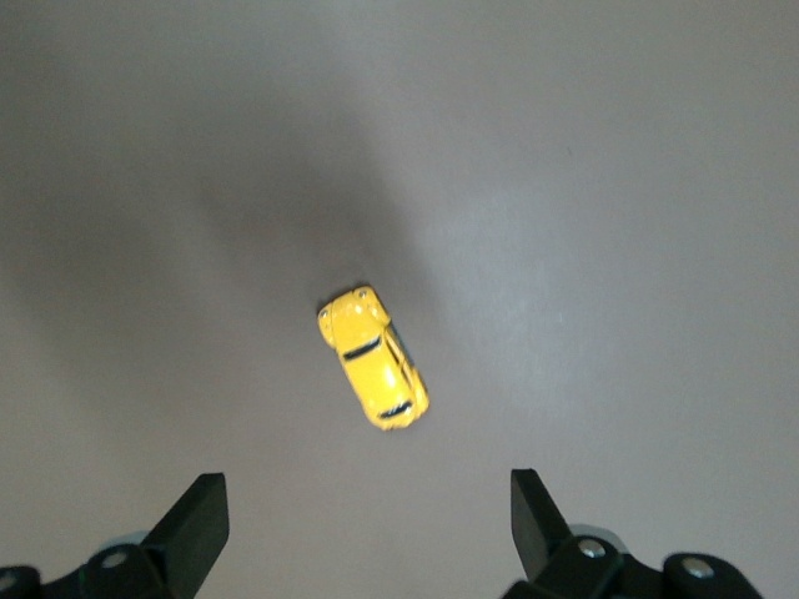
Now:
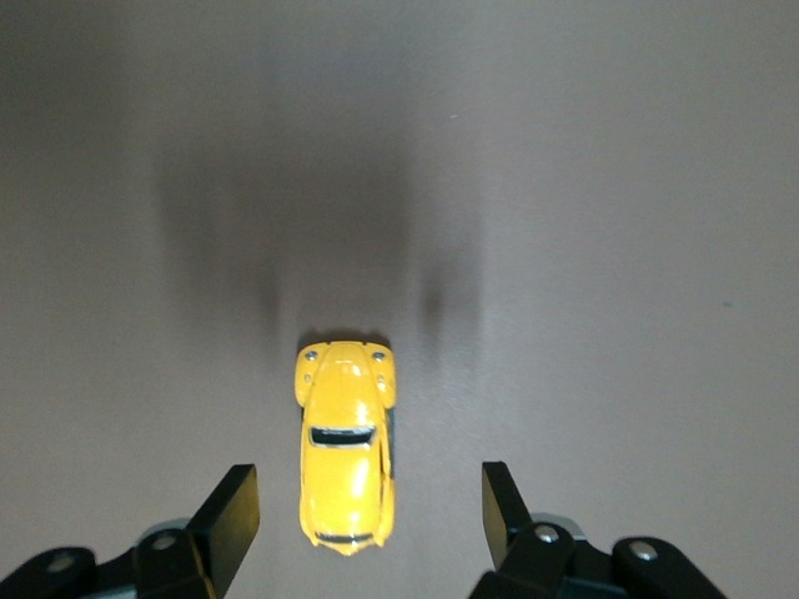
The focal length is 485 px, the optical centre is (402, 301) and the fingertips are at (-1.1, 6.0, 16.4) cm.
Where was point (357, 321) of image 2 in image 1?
[344, 280]
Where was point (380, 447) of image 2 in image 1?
[388, 346]
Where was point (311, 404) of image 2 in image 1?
[337, 341]
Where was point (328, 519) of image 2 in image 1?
[383, 403]
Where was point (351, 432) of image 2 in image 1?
[366, 345]
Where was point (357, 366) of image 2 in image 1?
[355, 306]
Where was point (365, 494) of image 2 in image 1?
[393, 377]
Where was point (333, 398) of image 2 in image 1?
[347, 332]
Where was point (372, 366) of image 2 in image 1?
[362, 302]
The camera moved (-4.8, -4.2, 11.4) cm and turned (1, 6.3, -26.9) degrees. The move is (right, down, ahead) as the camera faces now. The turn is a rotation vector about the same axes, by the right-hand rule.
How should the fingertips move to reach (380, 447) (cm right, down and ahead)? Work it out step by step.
In image 1: (388, 346)
Lens distortion: small
Corrected for the turn = (388, 346) rotated by (-1, -6.3, 26.9) degrees = (315, 331)
Parallax in y = 331 - 447 = -116 px
Pixels from centre = 331 - 301 = 30 px
Depth = (focal length * move down - pixels from centre * move ahead) / parallax = (485 * (-4.2) - 30 * 11.4) / (-116) = (-2037 - 342) / (-116) = -2379 / (-116) = 20.5 cm
Right of the camera = (x - centre x) * depth / focal length = (380 - 402) * 20.5 / 485 = -0.9 cm
Down from the camera = (y - centre y) * depth / focal length = (447 - 301) * 20.5 / 485 = 6.2 cm
Offset = (right, down, depth) - fingertips = (-0.9, 6.2, 20.5) - (-1.1, 6.0, 16.4) = (0.2, 0.2, 4.1) cm
If I closed now, would that point be between the fingertips? no
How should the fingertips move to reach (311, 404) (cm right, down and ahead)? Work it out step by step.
In image 1: (337, 341)
Lens distortion: small
Corrected for the turn = (337, 341) rotated by (-1, -6.3, 26.9) degrees = (270, 303)
Parallax in y = 303 - 404 = -101 px
Pixels from centre = 303 - 301 = 2 px
Depth = (focal length * move down - pixels from centre * move ahead) / parallax = (485 * (-4.2) - 2 * 11.4) / (-101) = (-2037 - 22.8) / (-101) = -2059.8 / (-101) = 20.4 cm
Right of the camera = (x - centre x) * depth / focal length = (311 - 402) * 20.4 / 485 = -3.8 cm
Down from the camera = (y - centre y) * depth / focal length = (404 - 301) * 20.4 / 485 = 4.3 cm
Offset = (right, down, depth) - fingertips = (-3.8, 4.3, 20.4) - (-1.1, 6.0, 16.4) = (-2.7, -1.7, 4.0) cm
If I closed now, would that point be between the fingertips? no
